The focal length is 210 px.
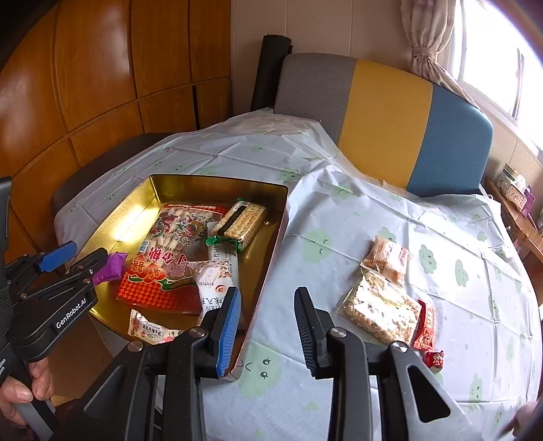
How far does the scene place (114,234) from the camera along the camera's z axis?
0.294 metres

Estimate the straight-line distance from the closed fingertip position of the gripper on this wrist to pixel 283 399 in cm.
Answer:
13.2

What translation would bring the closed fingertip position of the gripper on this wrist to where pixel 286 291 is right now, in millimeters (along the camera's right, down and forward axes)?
(24, 31, 122)

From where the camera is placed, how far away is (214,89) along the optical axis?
1107 mm

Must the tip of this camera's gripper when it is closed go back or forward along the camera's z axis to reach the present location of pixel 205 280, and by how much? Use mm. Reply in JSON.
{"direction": "forward", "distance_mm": 87}

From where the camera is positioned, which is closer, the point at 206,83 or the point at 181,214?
the point at 181,214

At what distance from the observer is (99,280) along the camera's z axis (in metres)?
0.224

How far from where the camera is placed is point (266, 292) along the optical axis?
24.9cm

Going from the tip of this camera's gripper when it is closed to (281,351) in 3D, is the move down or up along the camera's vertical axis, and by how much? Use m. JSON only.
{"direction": "down", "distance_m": 0.086}

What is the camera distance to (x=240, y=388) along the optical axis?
0.556 ft

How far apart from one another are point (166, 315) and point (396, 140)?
3.301 feet

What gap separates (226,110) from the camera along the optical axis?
4.239 ft

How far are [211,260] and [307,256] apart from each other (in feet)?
0.435

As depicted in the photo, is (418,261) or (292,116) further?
(292,116)

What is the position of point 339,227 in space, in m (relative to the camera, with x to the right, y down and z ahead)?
(0.122, -0.016, 0.334)

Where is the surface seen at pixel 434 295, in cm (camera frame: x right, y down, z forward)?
(27.0, 9.5, 24.5)

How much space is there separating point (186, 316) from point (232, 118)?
0.853m

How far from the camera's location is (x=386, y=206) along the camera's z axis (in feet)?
1.236

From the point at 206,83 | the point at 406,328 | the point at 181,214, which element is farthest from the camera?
the point at 206,83

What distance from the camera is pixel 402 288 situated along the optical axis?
0.236 metres

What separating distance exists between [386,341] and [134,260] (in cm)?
35.3

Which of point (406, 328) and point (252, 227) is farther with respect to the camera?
point (252, 227)

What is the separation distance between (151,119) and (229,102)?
26.05 inches

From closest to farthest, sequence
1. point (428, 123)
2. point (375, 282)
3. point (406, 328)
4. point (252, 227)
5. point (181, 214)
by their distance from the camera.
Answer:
point (406, 328), point (375, 282), point (252, 227), point (181, 214), point (428, 123)

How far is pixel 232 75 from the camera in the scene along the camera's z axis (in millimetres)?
1162

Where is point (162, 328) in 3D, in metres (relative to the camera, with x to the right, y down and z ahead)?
(-0.113, 0.099, 0.190)

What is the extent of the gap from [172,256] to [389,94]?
997mm
